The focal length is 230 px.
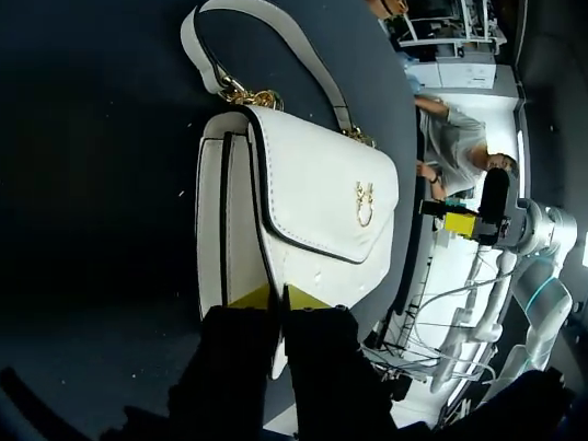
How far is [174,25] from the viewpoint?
79 millimetres

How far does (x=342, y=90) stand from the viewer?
0.734 ft

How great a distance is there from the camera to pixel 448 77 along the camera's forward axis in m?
2.80

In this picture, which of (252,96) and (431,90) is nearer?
(252,96)

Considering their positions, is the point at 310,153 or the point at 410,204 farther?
the point at 410,204

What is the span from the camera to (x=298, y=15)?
0.15 metres

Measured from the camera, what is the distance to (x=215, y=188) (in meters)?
0.11

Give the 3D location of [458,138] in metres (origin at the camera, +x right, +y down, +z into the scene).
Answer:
(1.003, -0.468, 1.076)

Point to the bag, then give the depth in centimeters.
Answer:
(311, 196), 11.0 centimeters

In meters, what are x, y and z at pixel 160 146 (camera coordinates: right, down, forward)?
(-0.064, -0.035, 0.094)

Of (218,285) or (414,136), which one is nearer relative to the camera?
(218,285)

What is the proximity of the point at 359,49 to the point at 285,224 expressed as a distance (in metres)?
0.31

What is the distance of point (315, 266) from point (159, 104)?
4.56 inches

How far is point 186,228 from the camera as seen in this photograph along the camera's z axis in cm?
11.4

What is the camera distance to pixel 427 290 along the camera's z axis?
3.89 metres

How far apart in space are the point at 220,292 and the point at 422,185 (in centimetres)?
106.3

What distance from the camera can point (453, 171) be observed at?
1138mm

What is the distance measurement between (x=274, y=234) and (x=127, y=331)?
0.316ft
